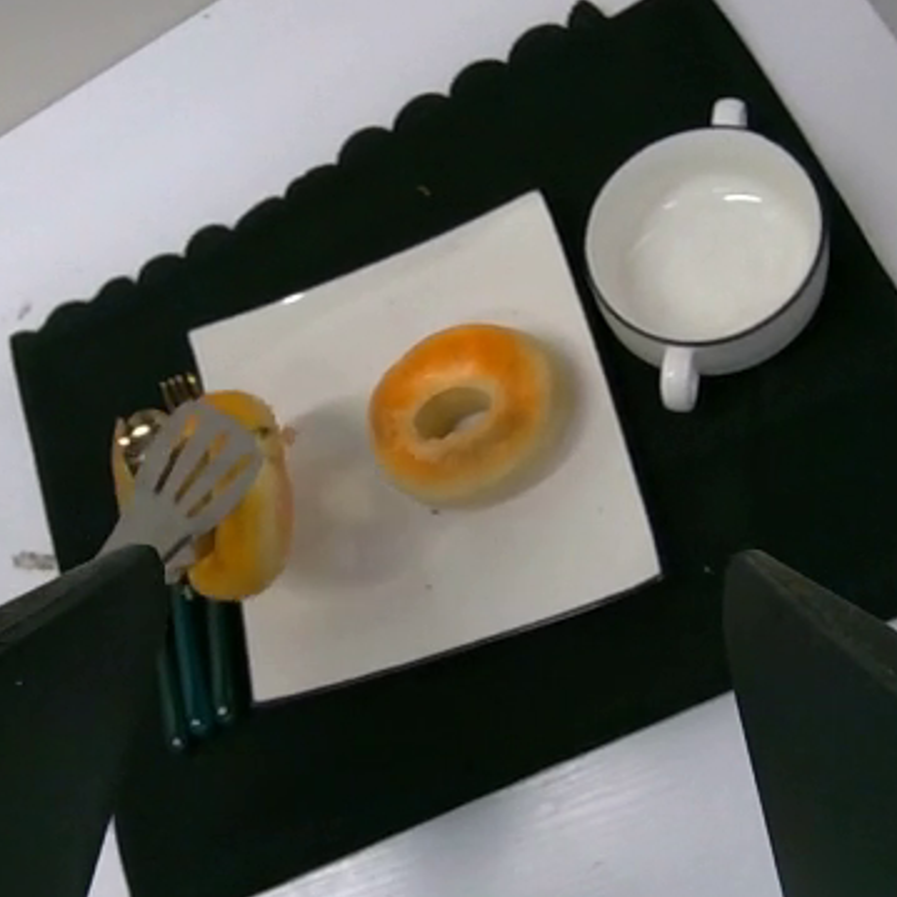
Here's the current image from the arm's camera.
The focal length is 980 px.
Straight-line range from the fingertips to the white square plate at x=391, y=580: 33.9 cm.
